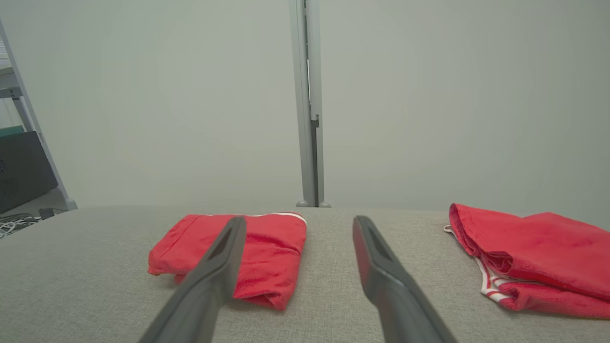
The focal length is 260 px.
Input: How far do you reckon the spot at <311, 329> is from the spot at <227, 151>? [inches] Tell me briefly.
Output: The real-world distance between the spot at <311, 329> and the spot at <227, 151> is approximately 28.2 inches.
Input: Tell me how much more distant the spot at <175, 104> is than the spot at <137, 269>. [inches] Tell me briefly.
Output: The spot at <175, 104> sits deeper in the scene than the spot at <137, 269>, by 20.4 inches.
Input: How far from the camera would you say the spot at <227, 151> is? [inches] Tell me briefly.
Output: From the viewpoint of this photo, the spot at <227, 151> is 33.8 inches away.
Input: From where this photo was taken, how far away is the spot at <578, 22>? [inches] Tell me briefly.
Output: Seen from the camera, the spot at <578, 22> lies at a depth of 23.1 inches.
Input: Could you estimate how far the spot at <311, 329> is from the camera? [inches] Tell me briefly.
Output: Seen from the camera, the spot at <311, 329> lies at a depth of 8.8 inches.
